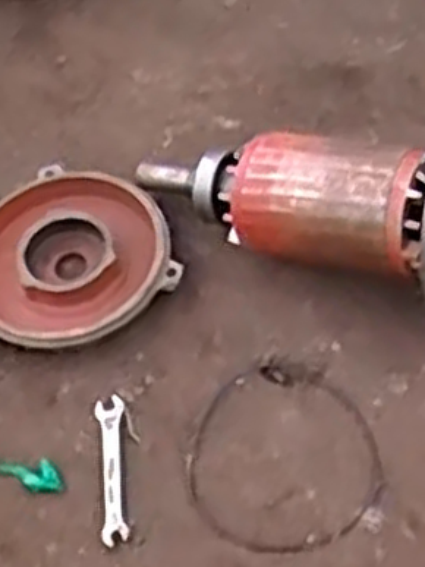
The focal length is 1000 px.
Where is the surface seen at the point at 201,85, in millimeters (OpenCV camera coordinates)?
(-12, -207, 1036)

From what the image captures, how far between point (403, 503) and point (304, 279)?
20.4 centimetres

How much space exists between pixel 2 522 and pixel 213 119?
42.6 centimetres

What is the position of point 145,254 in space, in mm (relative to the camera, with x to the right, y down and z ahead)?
(-59, -27, 902)

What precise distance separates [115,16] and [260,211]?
1.426 feet

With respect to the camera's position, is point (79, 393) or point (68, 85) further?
point (68, 85)

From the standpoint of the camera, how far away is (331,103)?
100.3 centimetres

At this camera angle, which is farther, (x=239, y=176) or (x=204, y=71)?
(x=204, y=71)

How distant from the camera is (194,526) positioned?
0.788 meters

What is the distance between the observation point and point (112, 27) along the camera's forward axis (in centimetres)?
113.5

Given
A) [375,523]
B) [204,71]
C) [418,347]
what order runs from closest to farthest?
[375,523], [418,347], [204,71]

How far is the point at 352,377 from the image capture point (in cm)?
84.1

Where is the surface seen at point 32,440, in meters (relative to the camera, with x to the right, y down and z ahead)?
(-0.144, 0.124, 0.839)

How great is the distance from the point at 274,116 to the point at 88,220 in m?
0.228

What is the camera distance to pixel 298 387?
0.840 m

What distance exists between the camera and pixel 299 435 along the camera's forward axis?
2.669 ft

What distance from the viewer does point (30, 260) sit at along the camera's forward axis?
3.025 feet

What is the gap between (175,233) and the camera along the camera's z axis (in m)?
0.924

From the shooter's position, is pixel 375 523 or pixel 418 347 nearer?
pixel 375 523

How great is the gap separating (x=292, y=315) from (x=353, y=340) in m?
0.057

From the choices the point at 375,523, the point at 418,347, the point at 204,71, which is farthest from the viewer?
the point at 204,71

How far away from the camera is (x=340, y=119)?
39.40 inches

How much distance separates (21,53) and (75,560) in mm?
573
